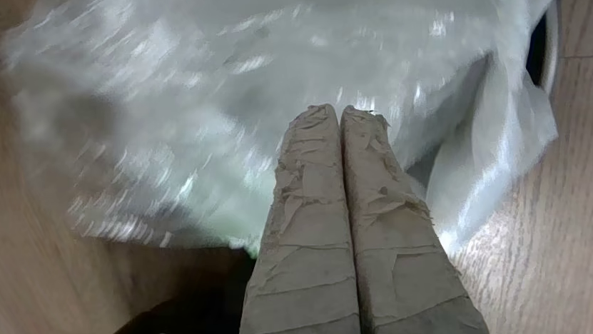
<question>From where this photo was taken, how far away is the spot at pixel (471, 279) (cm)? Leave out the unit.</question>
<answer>61.4</answer>
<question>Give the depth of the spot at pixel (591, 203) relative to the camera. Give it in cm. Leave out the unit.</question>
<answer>51.2</answer>
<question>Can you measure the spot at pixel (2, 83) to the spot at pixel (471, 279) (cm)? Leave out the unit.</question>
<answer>75.6</answer>
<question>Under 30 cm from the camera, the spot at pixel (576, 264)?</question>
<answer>No</answer>
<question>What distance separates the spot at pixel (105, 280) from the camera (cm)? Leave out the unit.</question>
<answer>88.2</answer>
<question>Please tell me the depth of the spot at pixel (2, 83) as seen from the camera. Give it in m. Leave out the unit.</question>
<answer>0.719</answer>
